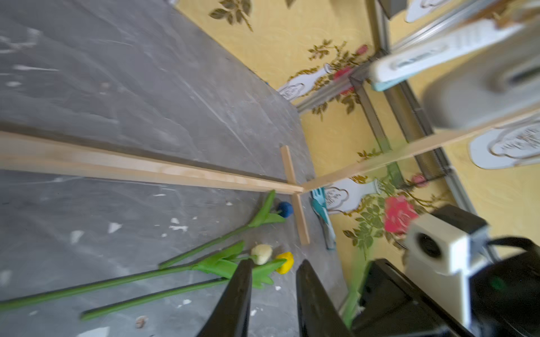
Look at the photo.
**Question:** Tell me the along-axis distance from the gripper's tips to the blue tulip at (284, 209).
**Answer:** approximately 29.6 cm

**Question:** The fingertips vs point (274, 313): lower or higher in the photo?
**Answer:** higher

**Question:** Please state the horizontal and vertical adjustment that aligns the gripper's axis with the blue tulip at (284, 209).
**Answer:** 3.2 cm right, 20.9 cm down

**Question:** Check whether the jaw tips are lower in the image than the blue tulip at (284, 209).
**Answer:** yes

